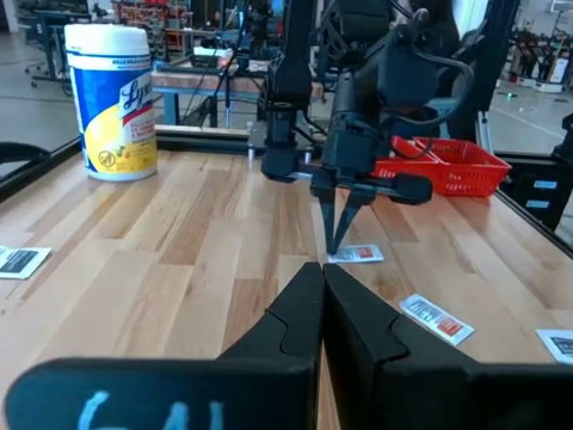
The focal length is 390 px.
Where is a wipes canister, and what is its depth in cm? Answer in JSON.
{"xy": [112, 102], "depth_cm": 53.3}
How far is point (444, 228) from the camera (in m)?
0.521
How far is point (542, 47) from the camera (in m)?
4.239
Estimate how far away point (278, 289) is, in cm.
38.0
